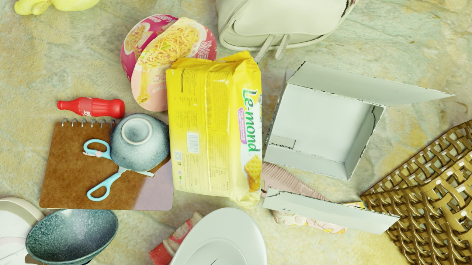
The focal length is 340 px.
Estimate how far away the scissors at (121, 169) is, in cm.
58.9
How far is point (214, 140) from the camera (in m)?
0.507
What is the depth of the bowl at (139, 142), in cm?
58.2
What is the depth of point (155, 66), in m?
0.566
